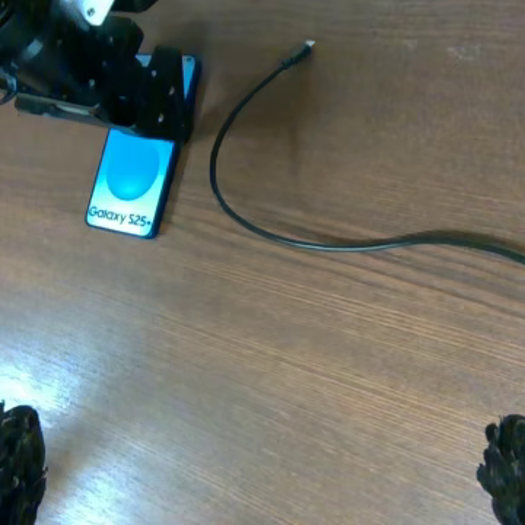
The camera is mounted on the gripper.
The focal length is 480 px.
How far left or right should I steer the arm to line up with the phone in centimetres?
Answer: left 11.5 cm
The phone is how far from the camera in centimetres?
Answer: 39.8 cm
